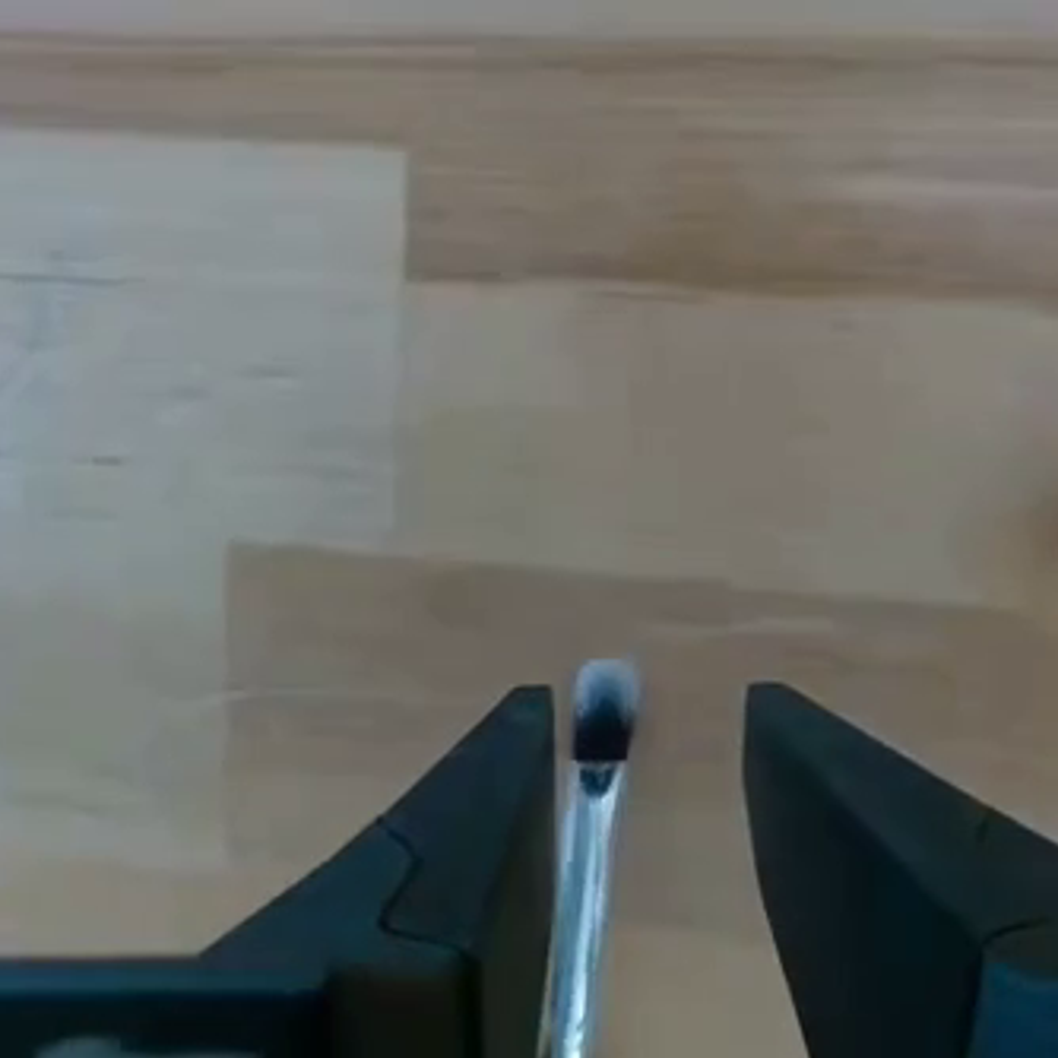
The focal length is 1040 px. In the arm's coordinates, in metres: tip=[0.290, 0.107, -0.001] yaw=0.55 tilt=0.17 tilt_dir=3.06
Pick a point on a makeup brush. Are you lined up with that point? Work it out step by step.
Makeup brush: at (584, 831)
Spot straight below the gripper: (675, 694)
Error right in the picture ≈ -0.010 m
Error up in the picture ≈ -0.018 m
Picture right, in the arm's axes = (cos(yaw), sin(yaw)) = (cos(0.55), sin(0.55)) = (0.853, 0.523)
Picture up, in the arm's axes = (-sin(yaw), cos(yaw)) = (-0.523, 0.853)
Move = error right * picture right + error up * picture up = -0.010 * (0.853, 0.523) + (-0.018) * (-0.523, 0.853) = (0.001, -0.021) m
Target = tip + move = (0.290, 0.107) + (0.001, -0.021) = (0.291, 0.086) m
Distance to move = sqrt(0.001^2 + (-0.021)^2) = 0.021 m
Lined up (within 0.02 m)? 0.021 >= 0.02, so no
